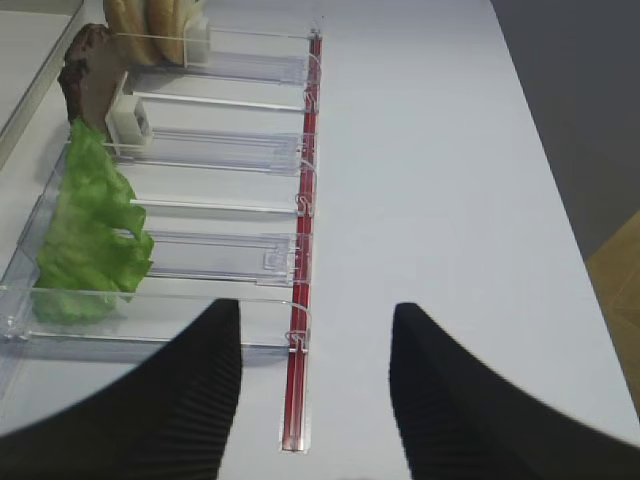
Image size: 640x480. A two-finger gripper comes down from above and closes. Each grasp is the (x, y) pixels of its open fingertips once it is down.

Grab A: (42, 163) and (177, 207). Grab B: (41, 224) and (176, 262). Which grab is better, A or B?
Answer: A

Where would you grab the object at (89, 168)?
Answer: [[20, 277], [130, 164]]

